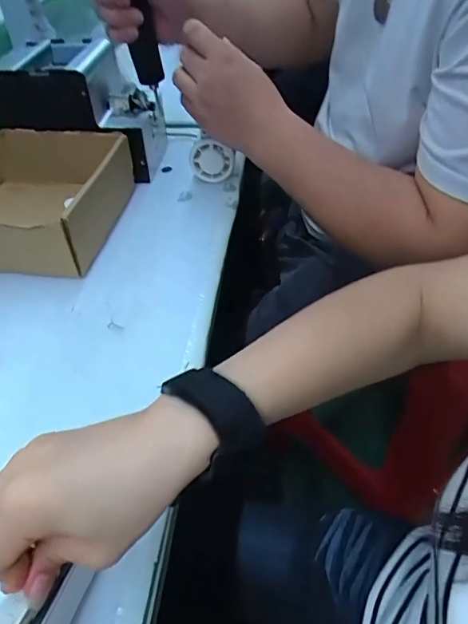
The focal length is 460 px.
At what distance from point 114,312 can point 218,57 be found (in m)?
0.275

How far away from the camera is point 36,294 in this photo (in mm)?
463

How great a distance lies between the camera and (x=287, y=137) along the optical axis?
465 mm

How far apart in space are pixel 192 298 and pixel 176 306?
0.69 inches

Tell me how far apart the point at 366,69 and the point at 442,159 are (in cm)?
25.7

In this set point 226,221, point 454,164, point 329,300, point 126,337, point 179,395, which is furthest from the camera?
point 226,221

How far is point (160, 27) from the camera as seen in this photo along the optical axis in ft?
1.834

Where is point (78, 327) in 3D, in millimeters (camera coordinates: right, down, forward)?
(-144, 14, 427)

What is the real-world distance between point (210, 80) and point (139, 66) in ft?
0.478

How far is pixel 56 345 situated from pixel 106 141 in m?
0.271

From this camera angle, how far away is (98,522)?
0.207 m

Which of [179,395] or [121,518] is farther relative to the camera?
[179,395]

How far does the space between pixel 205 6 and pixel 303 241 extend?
48.6 centimetres

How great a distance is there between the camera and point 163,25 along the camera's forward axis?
1.829 feet

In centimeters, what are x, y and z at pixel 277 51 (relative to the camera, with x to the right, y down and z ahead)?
(7.7, -46.0, 81.0)

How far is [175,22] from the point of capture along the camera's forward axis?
0.552m

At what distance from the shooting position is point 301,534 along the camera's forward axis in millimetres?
516

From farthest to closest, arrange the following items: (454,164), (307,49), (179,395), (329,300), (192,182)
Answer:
(307,49) → (192,182) → (454,164) → (329,300) → (179,395)

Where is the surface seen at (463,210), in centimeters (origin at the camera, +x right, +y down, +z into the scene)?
(18.0, -8.0, 36.0)

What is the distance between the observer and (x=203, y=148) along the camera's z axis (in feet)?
1.905

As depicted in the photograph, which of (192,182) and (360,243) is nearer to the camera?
(360,243)

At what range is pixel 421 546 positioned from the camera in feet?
1.393
